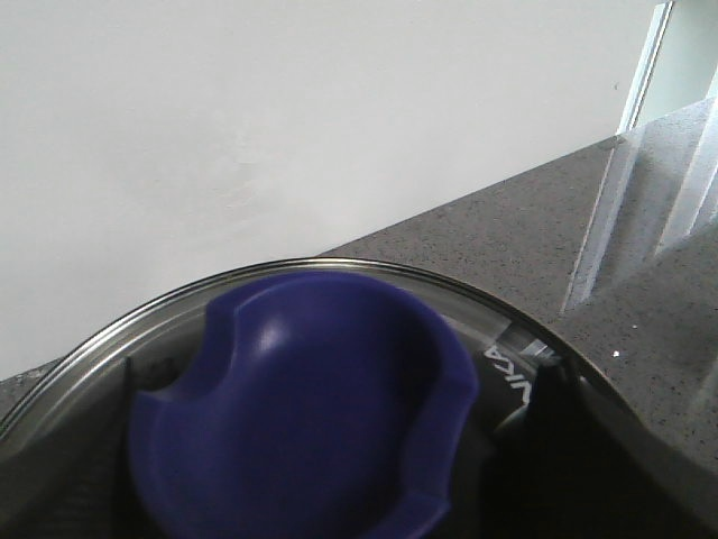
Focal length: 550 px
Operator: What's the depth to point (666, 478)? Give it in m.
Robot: Roughly 0.075 m.
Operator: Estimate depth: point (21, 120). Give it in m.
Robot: It's roughly 0.290 m from the lens.
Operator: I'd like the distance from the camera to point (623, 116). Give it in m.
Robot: Its depth is about 0.674 m.
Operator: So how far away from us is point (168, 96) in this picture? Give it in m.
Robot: That's 0.329 m.
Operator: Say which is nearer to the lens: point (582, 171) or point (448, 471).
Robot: Point (448, 471) is nearer.
